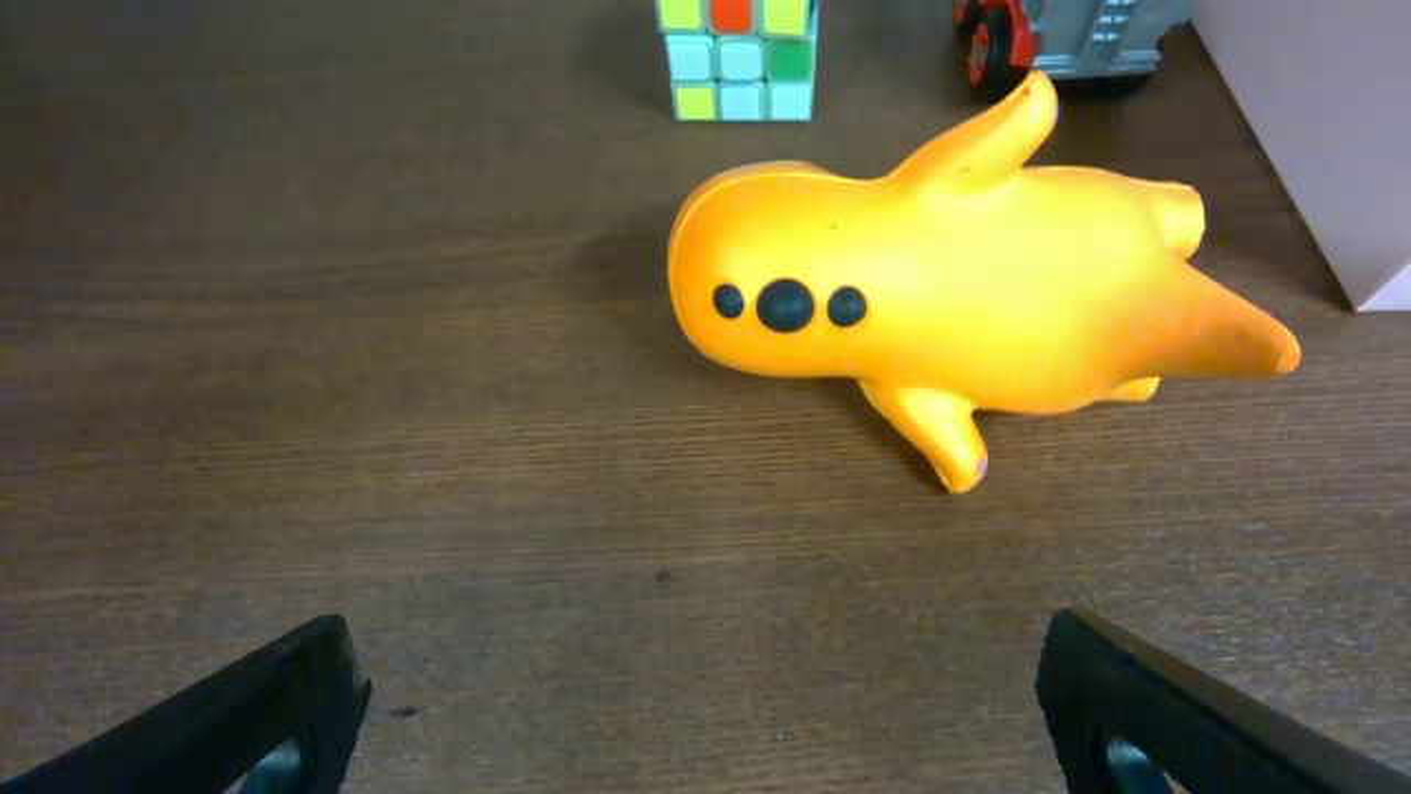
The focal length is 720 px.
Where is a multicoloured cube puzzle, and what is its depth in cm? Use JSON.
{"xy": [741, 43], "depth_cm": 27.0}
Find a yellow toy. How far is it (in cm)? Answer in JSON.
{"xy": [977, 283], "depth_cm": 17.3}
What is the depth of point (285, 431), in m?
0.230
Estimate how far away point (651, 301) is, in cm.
24.8
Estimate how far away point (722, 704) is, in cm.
17.8
